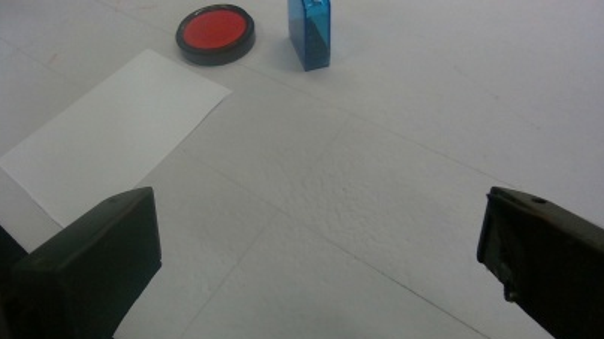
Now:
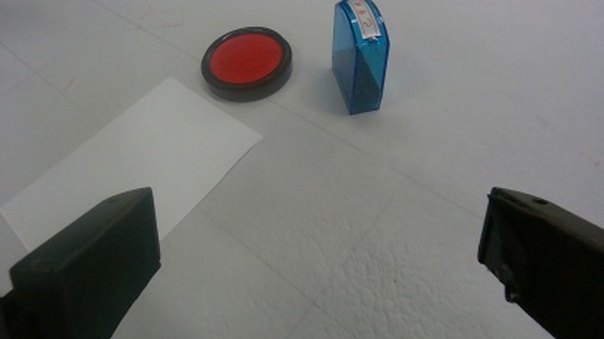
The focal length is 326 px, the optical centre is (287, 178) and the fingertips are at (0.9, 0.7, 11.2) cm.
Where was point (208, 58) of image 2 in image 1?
[182, 29]
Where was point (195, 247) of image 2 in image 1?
[177, 177]
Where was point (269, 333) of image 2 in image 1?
[243, 234]
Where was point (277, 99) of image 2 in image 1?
[243, 62]
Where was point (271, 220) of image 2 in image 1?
[241, 152]
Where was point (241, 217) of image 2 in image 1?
[215, 152]
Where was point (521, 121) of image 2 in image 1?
[441, 70]
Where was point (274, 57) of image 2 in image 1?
[239, 27]
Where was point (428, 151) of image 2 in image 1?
[369, 95]
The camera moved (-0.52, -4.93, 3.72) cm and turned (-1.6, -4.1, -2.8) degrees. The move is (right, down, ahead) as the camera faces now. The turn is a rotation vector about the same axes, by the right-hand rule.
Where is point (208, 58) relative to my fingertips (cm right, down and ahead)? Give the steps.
Same point in image 1: (182, 29)
Lens distortion: small
With the camera's turn undone = (182, 29) rotated by (1.6, 4.1, 2.8) degrees = (213, 17)
Shift in y = 17 - 58 = -41 px
Pixels from centre = 17 - 178 = -161 px
Depth = (focal length * move down - pixels from centre * move ahead) / shift = (326 * (-4.93) - (-161) * 3.72) / (-41) = (-1607.18 - (-598.92)) / (-41) = -1008.26 / (-41) = 24.6 cm
Right of the camera = (x - centre x) * depth / focal length = (208 - 287) * 24.6 / 326 = -6.0 cm
Down from the camera = (y - centre y) * depth / focal length = (58 - 178) * 24.6 / 326 = -9.1 cm
Offset = (right, down, depth) - fingertips = (-6.0, -9.1, 24.6) - (0.9, 0.7, 11.2) = (-6.9, -9.8, 13.4) cm
Between the fingers? no
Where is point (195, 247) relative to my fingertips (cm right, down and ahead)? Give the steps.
Same point in image 1: (177, 177)
Lens distortion: small
With the camera's turn undone = (177, 177) rotated by (1.6, 4.1, 2.8) degrees = (203, 163)
Shift in y = 163 - 247 = -84 px
Pixels from centre = 163 - 178 = -15 px
Depth = (focal length * move down - pixels from centre * move ahead) / shift = (326 * (-4.93) - (-15) * 3.72) / (-84) = (-1607.18 - (-55.8)) / (-84) = -1551.38 / (-84) = 18.5 cm
Right of the camera = (x - centre x) * depth / focal length = (195 - 287) * 18.5 / 326 = -5.2 cm
Down from the camera = (y - centre y) * depth / focal length = (247 - 178) * 18.5 / 326 = 3.9 cm
Offset = (right, down, depth) - fingertips = (-5.2, 3.9, 18.5) - (0.9, 0.7, 11.2) = (-6.1, 3.2, 7.3) cm
Between the fingers? no
